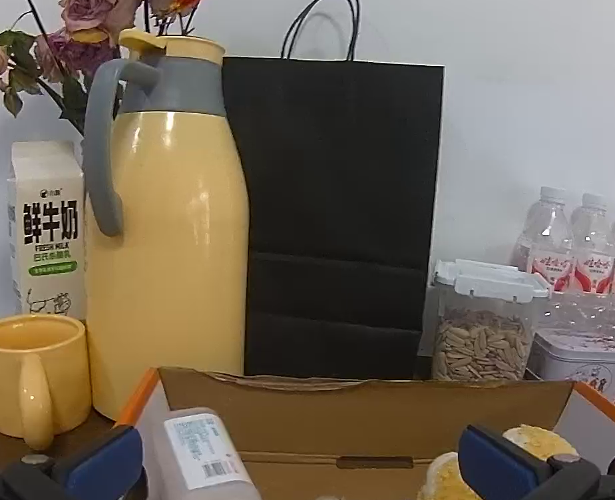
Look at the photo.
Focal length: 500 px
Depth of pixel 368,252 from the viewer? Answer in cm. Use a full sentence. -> From the viewpoint of this photo, pixel 368,252 is 48.4 centimeters away.
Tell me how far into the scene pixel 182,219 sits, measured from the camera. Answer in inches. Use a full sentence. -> In this image, the depth of pixel 182,219 is roughly 14.0 inches.
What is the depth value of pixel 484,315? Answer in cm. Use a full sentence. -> Measured from the camera, pixel 484,315 is 46.4 centimeters away.
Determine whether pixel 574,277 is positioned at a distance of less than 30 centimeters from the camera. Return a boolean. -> false
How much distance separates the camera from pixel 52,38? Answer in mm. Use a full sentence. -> In this image, the depth of pixel 52,38 is roughly 378 millimeters.
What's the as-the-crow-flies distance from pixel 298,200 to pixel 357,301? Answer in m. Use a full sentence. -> The actual distance between pixel 298,200 and pixel 357,301 is close to 0.116 meters.
